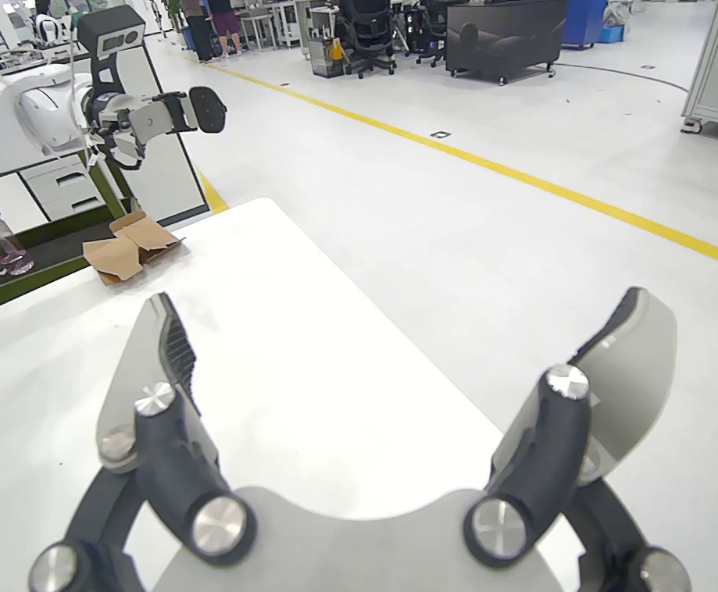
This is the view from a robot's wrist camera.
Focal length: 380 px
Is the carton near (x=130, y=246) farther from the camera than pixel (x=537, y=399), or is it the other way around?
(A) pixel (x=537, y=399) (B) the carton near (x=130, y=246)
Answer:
B
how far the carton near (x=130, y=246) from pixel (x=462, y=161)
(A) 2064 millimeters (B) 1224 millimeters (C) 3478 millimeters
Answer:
A
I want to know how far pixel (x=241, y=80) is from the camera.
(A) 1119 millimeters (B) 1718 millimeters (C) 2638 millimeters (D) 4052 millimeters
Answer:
D
